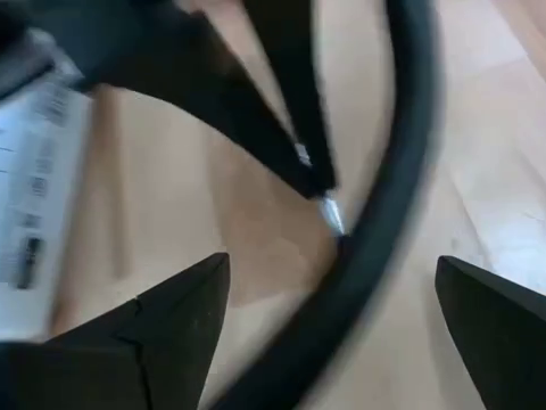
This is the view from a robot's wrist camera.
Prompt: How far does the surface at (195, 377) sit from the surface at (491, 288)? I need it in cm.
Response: I'd say 6.9 cm.

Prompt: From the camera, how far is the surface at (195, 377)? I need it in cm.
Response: Around 8.3 cm.

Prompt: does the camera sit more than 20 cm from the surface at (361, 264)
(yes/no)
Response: no

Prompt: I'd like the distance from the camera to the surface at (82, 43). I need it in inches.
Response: About 3.3 in from the camera.

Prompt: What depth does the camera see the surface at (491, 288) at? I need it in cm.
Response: Its depth is about 7.7 cm.

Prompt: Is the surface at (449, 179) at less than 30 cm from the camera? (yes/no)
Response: yes

